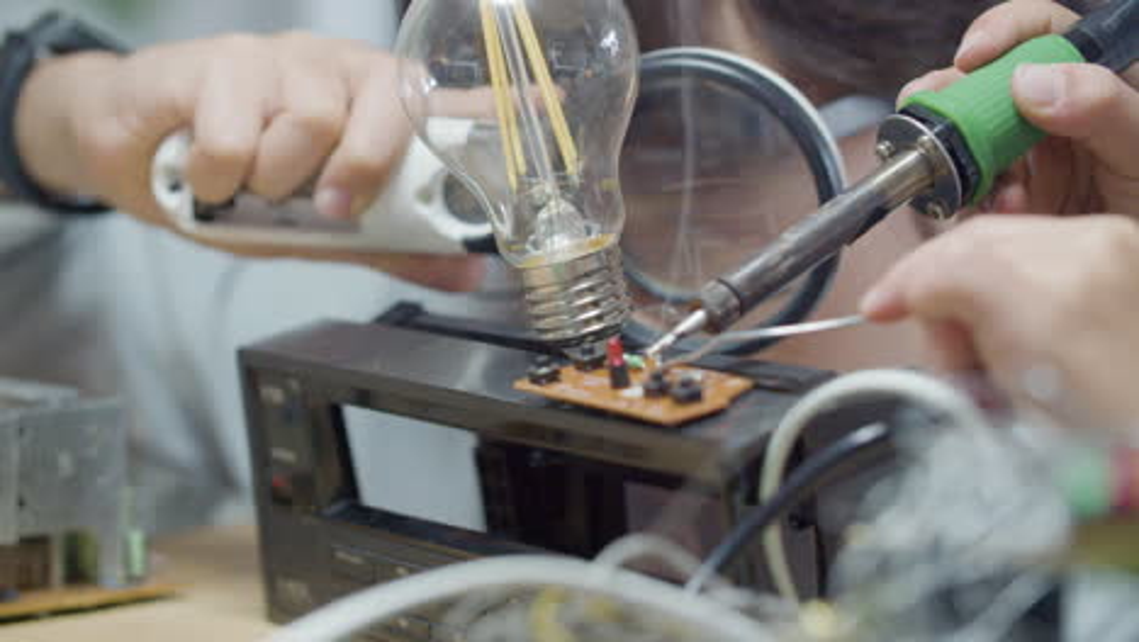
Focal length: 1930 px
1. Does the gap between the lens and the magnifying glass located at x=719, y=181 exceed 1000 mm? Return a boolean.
false
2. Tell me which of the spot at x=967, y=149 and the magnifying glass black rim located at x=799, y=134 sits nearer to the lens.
spot at x=967, y=149
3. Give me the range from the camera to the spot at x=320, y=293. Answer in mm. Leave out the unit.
804
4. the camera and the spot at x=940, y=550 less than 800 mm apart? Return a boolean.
true
